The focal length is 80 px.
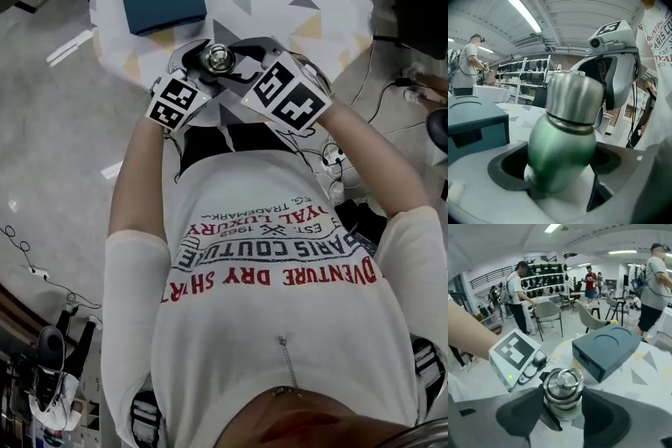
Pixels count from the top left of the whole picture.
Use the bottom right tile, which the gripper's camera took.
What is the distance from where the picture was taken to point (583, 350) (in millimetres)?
232

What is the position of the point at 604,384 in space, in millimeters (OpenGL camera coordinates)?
(129, -138, -194)

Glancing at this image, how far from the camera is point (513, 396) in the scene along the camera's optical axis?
0.214 feet

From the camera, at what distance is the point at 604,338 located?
0.266 meters

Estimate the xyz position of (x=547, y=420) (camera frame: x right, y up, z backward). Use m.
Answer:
(-0.023, -0.136, -0.094)

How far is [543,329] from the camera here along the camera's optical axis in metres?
2.221

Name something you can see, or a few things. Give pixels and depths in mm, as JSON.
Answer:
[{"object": "lid", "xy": [563, 396], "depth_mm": 82}, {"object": "blue-grey box", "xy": [607, 349], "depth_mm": 219}]

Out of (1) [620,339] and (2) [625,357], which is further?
(1) [620,339]

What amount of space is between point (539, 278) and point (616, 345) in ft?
10.912

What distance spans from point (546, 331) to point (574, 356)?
6.088 feet

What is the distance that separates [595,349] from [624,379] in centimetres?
13.4

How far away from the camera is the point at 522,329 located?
192.1cm

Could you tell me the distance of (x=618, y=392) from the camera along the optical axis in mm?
162

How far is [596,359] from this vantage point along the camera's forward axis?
0.197 metres

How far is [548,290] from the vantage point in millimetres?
3035

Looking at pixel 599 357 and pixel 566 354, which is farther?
pixel 566 354

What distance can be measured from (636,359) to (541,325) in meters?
2.385

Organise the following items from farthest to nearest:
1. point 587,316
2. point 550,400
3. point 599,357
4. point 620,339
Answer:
1. point 587,316
2. point 620,339
3. point 599,357
4. point 550,400
